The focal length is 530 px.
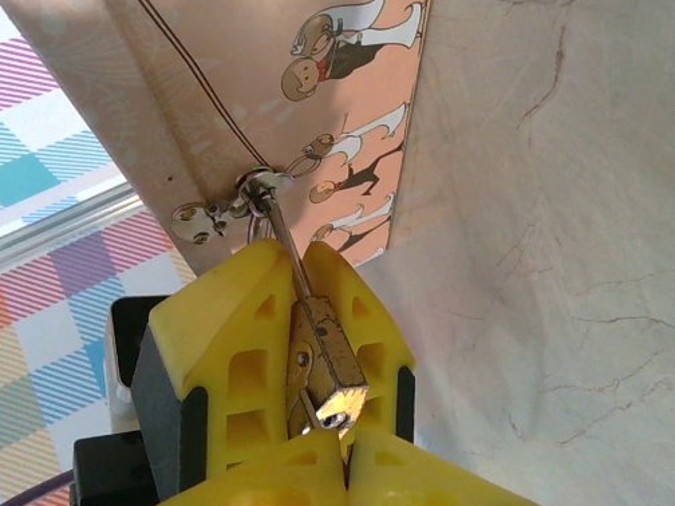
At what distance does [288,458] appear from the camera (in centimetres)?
7.8

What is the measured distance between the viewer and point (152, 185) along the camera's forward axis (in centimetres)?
13.2

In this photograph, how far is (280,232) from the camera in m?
0.138

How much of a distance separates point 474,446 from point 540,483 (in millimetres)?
72

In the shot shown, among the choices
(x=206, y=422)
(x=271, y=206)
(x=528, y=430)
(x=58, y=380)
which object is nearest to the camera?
(x=206, y=422)

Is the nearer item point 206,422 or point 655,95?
point 655,95

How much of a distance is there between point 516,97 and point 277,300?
0.070 meters

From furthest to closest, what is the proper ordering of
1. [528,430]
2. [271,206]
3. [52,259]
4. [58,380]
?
1. [52,259]
2. [58,380]
3. [528,430]
4. [271,206]

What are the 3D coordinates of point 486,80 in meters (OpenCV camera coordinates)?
(0.035, -0.041, 0.125)

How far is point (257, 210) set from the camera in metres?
0.155

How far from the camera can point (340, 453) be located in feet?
0.260

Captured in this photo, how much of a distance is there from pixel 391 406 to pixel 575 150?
0.243ft

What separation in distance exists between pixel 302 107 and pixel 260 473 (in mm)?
94

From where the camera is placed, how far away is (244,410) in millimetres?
114

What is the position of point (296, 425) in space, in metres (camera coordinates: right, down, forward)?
(-0.009, 0.039, 0.118)

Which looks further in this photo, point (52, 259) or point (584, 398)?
point (52, 259)

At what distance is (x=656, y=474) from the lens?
0.134 m

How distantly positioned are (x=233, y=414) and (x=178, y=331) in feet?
0.073

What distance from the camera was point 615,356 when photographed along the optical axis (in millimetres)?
127

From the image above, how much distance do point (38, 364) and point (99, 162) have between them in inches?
12.70

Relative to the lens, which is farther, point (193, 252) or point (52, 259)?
point (52, 259)

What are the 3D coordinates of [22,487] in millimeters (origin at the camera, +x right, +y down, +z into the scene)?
(-447, 333, 732)

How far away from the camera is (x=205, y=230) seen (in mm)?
161
